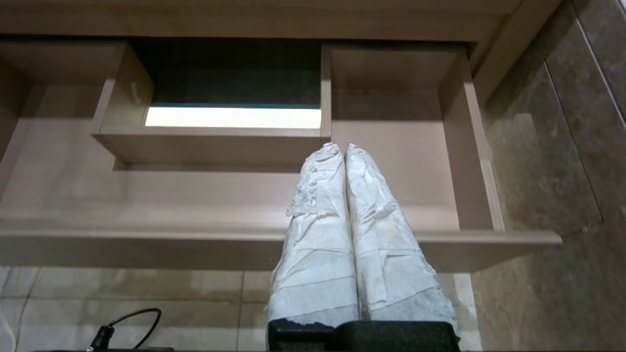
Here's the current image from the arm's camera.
Need to know the nearer one: the surface at [220, 239] or the surface at [357, 46]. -> surface at [220, 239]
Need to know the nearer one: the surface at [323, 3] or the surface at [67, 292]. -> surface at [323, 3]
Need to know the nearer one: the surface at [563, 284] or the surface at [114, 176]. -> surface at [563, 284]
Tell me the distance from the viewpoint to the surface at [460, 85]. Report lengths in metres. Number only. -> 0.665
Calculate the distance from the surface at [323, 3] to the surface at [563, 284]. Report lengths in metres. Number only. -> 0.601
Any idea how far the surface at [460, 85] is from the surface at [67, 292]? Report lengths in metres. Number only. -> 1.029
Please determine how far apart the surface at [114, 176] and the surface at [220, 239] are. Report lengths in metres. Number only. -> 0.391
